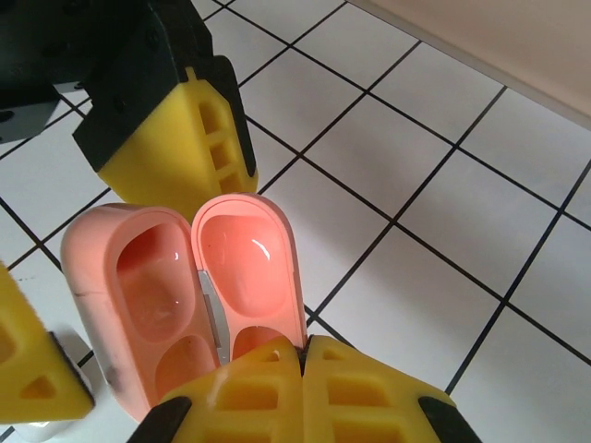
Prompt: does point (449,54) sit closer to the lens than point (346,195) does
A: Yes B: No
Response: B

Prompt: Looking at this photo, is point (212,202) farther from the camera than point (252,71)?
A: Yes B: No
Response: B

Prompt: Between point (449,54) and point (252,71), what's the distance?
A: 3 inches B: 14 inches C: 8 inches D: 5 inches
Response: C

